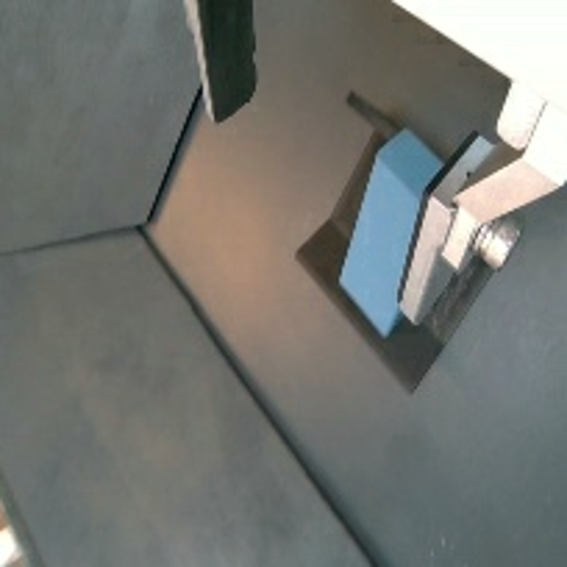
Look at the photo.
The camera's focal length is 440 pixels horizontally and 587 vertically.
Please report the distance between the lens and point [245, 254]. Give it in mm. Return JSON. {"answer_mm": 418}
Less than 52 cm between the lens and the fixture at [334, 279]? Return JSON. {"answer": true}
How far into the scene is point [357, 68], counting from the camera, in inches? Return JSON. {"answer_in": 13.7}
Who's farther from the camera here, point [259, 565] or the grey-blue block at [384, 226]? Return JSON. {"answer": "point [259, 565]"}
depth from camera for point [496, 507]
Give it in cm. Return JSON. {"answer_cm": 31.8}
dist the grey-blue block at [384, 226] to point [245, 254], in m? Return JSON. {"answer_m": 0.177}
